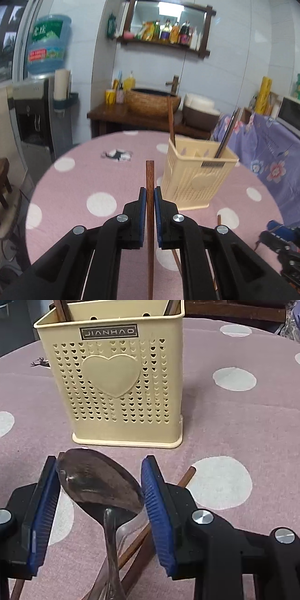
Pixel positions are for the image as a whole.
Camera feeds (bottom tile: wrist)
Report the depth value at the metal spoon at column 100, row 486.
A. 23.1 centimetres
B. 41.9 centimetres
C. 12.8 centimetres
C.
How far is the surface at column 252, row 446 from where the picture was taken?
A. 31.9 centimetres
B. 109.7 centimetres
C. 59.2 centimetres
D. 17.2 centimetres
A.
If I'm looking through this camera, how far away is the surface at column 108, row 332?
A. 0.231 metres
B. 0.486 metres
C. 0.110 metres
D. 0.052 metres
A.
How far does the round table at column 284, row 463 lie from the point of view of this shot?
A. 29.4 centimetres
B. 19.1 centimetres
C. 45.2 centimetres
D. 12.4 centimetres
A.
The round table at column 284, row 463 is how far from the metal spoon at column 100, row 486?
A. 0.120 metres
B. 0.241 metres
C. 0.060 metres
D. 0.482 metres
B.
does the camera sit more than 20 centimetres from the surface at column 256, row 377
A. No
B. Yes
B.
